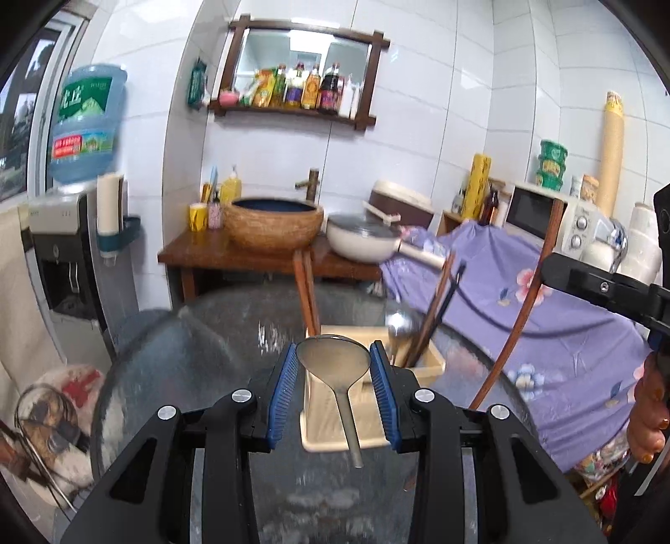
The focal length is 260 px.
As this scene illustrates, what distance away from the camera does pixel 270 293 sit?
634 mm

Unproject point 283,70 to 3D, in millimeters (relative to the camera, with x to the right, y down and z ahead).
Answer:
(-223, -924, 823)

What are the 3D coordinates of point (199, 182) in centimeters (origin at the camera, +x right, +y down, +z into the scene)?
(-63.6, -46.4, 102.2)

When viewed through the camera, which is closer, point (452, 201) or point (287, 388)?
point (287, 388)

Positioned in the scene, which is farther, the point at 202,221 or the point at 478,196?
the point at 478,196

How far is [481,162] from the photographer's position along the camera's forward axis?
3.389 ft

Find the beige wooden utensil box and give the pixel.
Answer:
(423, 364)

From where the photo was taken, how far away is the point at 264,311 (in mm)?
558

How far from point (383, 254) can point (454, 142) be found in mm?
859

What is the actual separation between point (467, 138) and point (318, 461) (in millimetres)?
1551

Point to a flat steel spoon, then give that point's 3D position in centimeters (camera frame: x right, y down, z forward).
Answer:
(333, 368), at (0.0, 4.3, 12.2)

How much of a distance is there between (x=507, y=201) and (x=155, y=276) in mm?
1546

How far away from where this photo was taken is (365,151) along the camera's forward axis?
1.122m

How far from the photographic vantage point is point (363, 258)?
89.4cm

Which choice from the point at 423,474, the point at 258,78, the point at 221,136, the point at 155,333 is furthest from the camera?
the point at 221,136

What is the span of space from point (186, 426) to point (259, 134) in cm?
122.5

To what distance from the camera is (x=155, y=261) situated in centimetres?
79.1

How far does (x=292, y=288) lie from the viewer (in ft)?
2.221

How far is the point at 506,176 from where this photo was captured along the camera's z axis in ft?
3.380
